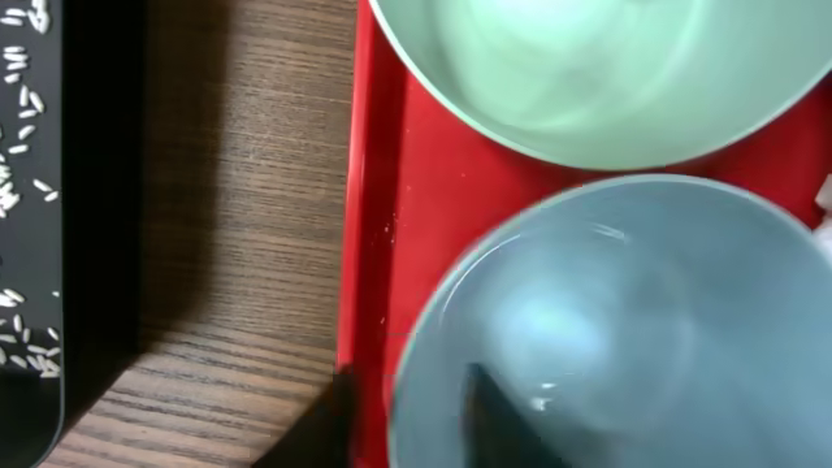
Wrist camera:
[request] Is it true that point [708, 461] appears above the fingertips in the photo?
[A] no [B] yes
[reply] A
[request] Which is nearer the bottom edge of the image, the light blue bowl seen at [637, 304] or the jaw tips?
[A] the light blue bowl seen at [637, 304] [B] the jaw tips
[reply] B
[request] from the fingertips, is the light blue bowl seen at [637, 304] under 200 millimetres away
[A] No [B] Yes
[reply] B
